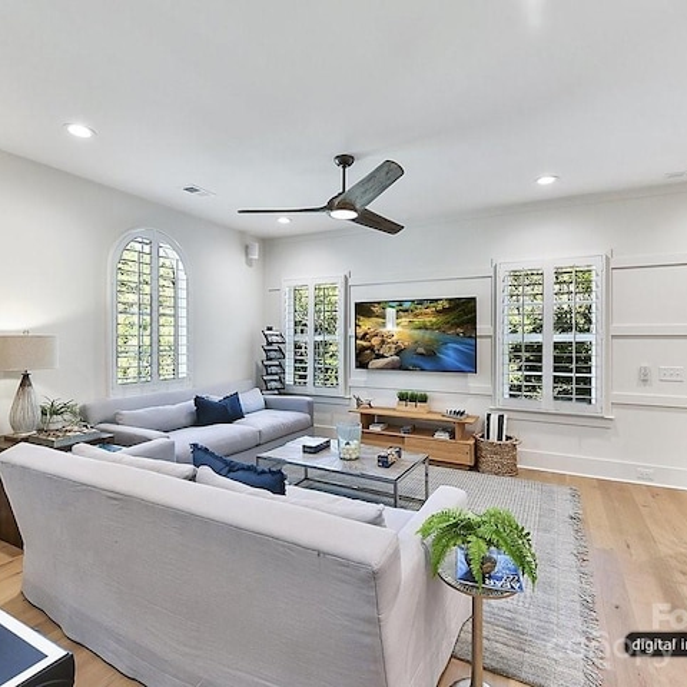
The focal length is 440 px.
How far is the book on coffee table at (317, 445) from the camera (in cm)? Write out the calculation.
Edge pixels: (301, 446), (330, 446)
Physical size ≈ 24.1 cm
Apparent size = 330 - 301 = 29 px
Distance from the camera = focal length · physical size / apparent size = 440 · 24.1 / 29 = 365.7 cm
